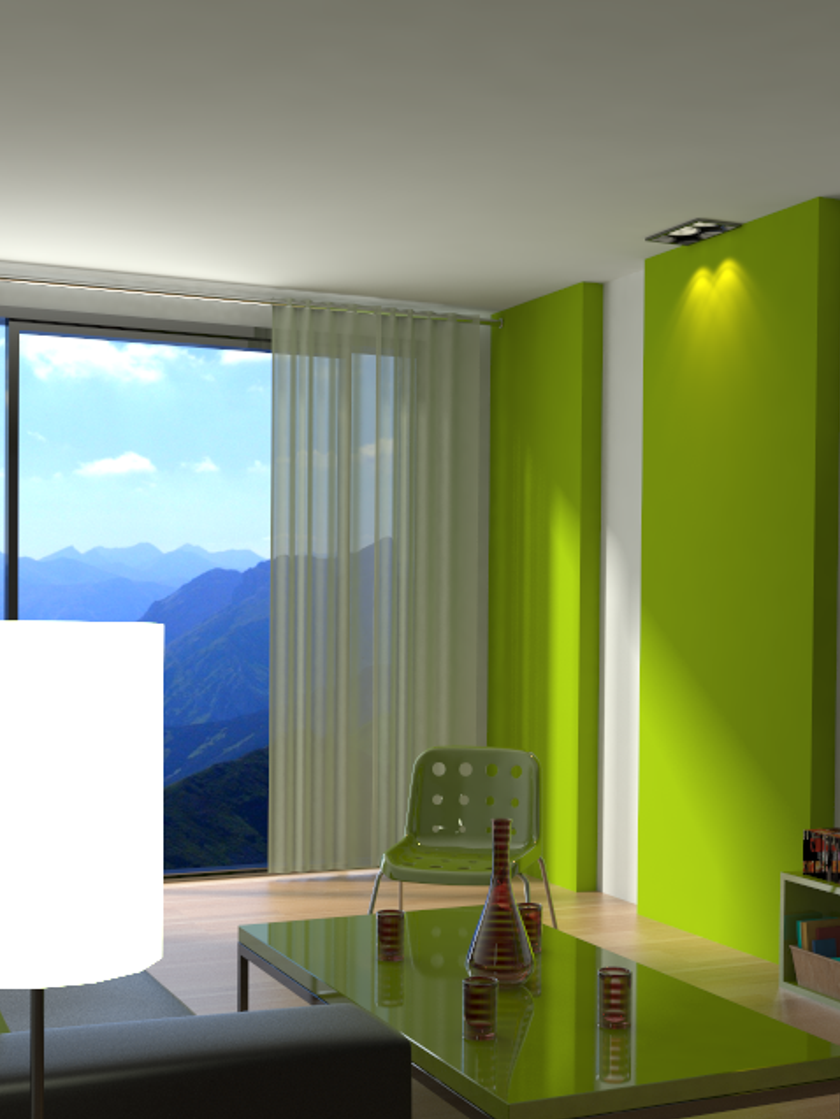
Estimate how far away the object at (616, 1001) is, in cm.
340.1
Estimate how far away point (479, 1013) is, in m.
3.27
